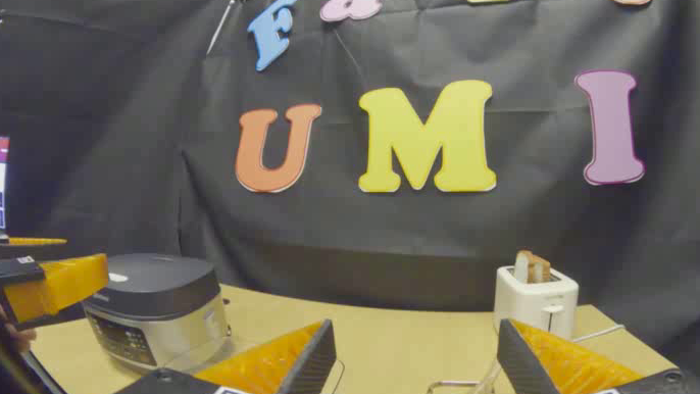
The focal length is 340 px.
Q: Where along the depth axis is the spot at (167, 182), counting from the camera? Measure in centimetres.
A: 119.8
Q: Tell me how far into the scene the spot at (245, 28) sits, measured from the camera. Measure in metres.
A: 1.231
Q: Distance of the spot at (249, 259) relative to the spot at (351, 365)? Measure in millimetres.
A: 637
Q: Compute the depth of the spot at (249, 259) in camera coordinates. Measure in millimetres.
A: 1068
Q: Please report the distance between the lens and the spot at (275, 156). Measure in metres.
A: 1.051
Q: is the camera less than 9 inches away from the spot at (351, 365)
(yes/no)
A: No.
